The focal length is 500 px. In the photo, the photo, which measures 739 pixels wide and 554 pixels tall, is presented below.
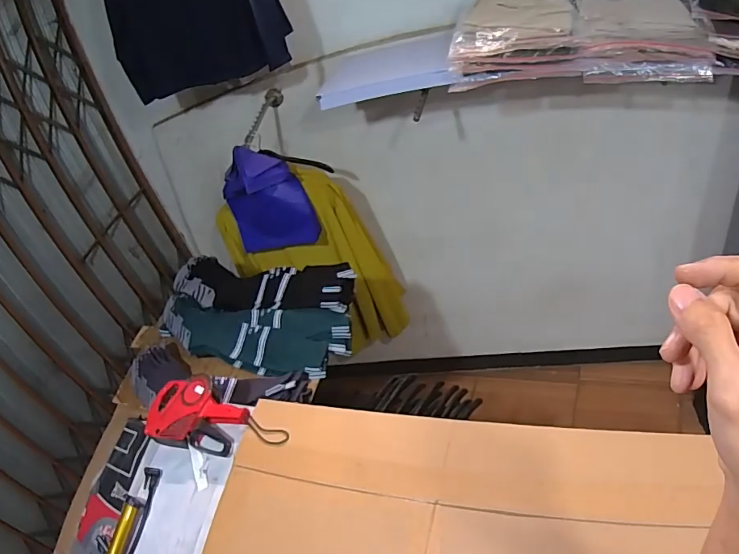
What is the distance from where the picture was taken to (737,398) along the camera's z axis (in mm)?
169

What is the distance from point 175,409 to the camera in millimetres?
829

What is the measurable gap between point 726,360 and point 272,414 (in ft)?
2.399

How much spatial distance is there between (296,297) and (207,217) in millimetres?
925

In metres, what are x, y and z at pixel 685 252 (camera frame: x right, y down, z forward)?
(1.029, -0.117, 1.407)

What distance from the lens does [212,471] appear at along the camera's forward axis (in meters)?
0.770

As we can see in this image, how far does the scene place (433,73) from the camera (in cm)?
112.5

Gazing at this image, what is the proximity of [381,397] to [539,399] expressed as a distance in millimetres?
890

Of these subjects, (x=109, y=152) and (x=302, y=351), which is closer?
(x=302, y=351)

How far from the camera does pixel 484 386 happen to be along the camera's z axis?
5.994 feet

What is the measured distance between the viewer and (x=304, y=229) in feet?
4.738

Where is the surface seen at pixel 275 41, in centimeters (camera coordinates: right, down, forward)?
(-27.5, -60.2, 116.4)

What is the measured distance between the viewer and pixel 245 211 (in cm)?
145.5

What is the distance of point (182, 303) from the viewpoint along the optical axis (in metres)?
1.222

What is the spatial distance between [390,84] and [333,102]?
0.149 metres

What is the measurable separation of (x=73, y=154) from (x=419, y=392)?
1.623m

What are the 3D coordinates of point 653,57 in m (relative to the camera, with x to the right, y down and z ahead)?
(0.557, -0.506, 0.866)

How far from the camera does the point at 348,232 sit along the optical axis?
151.4 centimetres

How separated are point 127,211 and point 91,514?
4.243 ft
